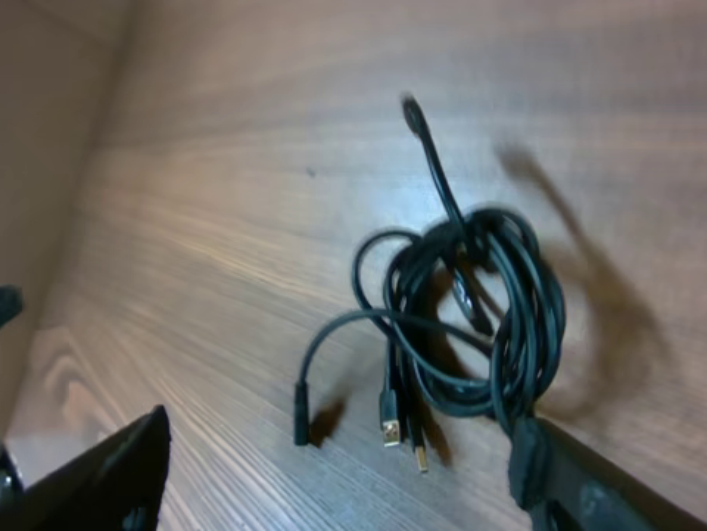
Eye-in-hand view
The distance from the camera to the spot at column 480, row 477 is 254 mm.
The distance from the camera to the spot at column 522, row 401 is 207 mm.
The distance from the camera to the spot at column 311, row 292 is 367 mm.
The distance from the camera to the spot at column 339, row 56 is 402 mm.
The distance from the camera to the spot at column 302, row 46 is 441 mm.
The distance from the camera to the spot at column 120, row 295 is 595 mm.
The distance between the lens and the spot at column 226, row 96 is 518 mm.
